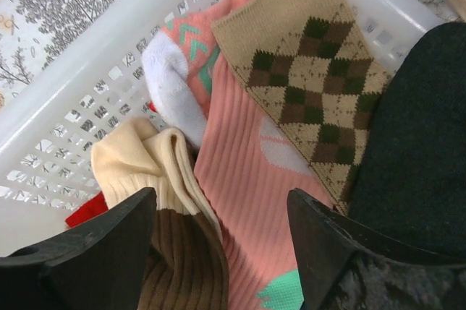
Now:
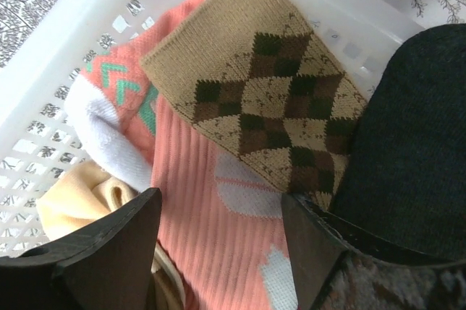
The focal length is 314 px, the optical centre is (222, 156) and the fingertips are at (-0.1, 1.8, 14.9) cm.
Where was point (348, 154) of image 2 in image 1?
[369, 129]
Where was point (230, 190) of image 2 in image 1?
[272, 147]
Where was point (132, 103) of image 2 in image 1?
[199, 62]
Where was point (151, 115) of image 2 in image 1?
[208, 77]
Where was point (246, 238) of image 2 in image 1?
[282, 191]
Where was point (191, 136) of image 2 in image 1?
[243, 97]
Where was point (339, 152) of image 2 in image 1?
[363, 127]
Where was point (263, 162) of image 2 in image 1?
[296, 133]
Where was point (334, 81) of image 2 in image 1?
[365, 64]
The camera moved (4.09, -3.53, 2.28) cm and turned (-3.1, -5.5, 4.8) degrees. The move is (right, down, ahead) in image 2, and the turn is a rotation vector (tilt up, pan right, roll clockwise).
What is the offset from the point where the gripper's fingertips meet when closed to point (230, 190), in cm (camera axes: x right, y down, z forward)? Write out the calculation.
In image 1: (272, 147)
Lens distortion: small
Without the rotation = (272, 147) rotated by (3.1, 5.5, -4.8) degrees = (302, 124)
Parallax in x = 302 - 230 = 72 px
Pixels from centre = 302 - 222 = 80 px
Depth = (focal length * move right - pixels from centre * move ahead) / parallax = (314 * 4.09 - 80 * 2.28) / 72 = (1284.26 - 182.4) / 72 = 1101.86 / 72 = 15.3 cm
Right of the camera = (x - centre x) * depth / focal length = (230 - 222) * 15.3 / 314 = 0.4 cm
Down from the camera = (y - centre y) * depth / focal length = (190 - 156) * 15.3 / 314 = 1.7 cm
From the fingertips = (right, down, depth) - fingertips = (0.4, 1.7, 15.3) - (-0.1, 1.8, 14.9) = (0.5, -0.1, 0.4) cm
If I closed now, would that point be between the fingertips? yes
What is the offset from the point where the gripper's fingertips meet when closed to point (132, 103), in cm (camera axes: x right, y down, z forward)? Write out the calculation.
In image 1: (199, 62)
Lens distortion: small
Without the rotation = (199, 62) rotated by (3.1, 5.5, -4.8) degrees = (220, 45)
Parallax in x = 220 - 132 = 88 px
Pixels from centre = 220 - 222 = -2 px
Depth = (focal length * move right - pixels from centre * move ahead) / parallax = (314 * 4.09 - (-2) * 2.28) / 88 = (1284.26 - (-4.56)) / 88 = 1288.82 / 88 = 14.6 cm
Right of the camera = (x - centre x) * depth / focal length = (132 - 222) * 14.6 / 314 = -4.2 cm
Down from the camera = (y - centre y) * depth / focal length = (103 - 156) * 14.6 / 314 = -2.5 cm
From the fingertips = (right, down, depth) - fingertips = (-4.2, -2.5, 14.6) - (-0.1, 1.8, 14.9) = (-4.1, -4.3, -0.3) cm
If I closed now, would that point be between the fingertips? no
